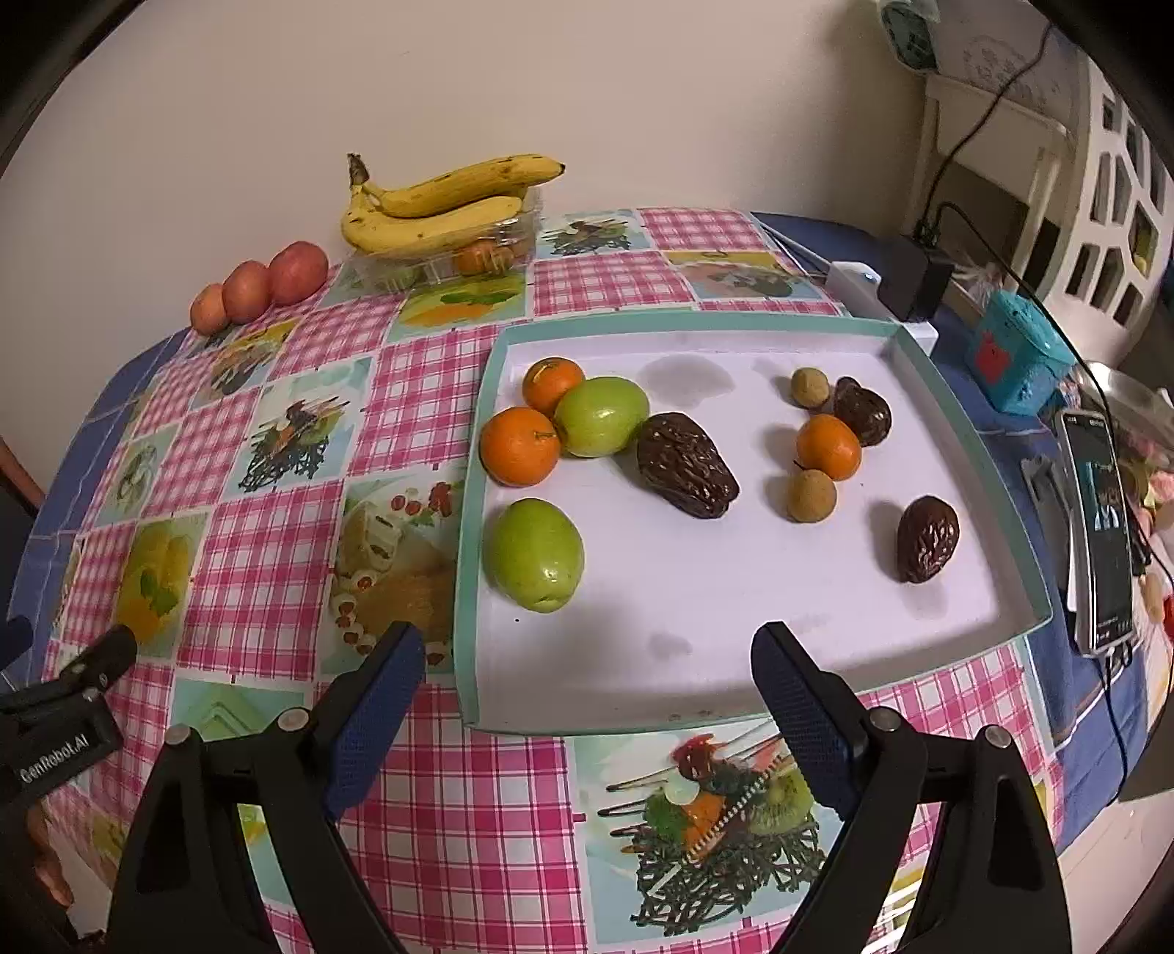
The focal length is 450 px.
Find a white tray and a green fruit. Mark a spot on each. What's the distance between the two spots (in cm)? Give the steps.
White tray: pixel (650, 647), depth ≈ 17.8 cm
Green fruit: pixel (532, 548), depth ≈ 17.1 cm
Gap in the image plane ≈ 6.3 cm
Depth gap = 17.8 − 17.1 = 0.7 cm
Straight-line distance = √(gap in the image plane² + depth gap²) = √(6.3² + 0.7²) = 6.3 cm
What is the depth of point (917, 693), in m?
0.15
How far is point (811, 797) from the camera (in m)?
0.14
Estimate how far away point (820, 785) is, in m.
0.07
